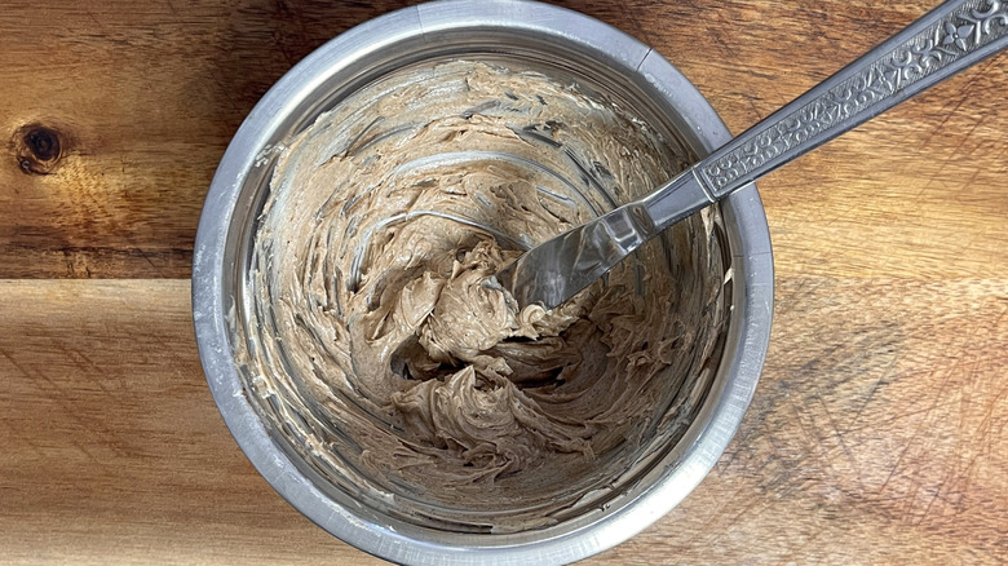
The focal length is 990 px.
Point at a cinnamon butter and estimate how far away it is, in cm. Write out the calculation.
Pixel: (437, 313)
Opposite edges: (344, 100), (592, 499)
Apparent size = √((592 − 344)² + (499 − 100)²) = 470 px
Physical size ≈ 12.3 cm
Distance from the camera = focal length × physical size / apparent size = 990 × 12.3 / 470 = 25.9 cm
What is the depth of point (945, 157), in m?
0.266
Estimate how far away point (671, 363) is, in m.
0.241
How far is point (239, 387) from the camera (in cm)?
22.0
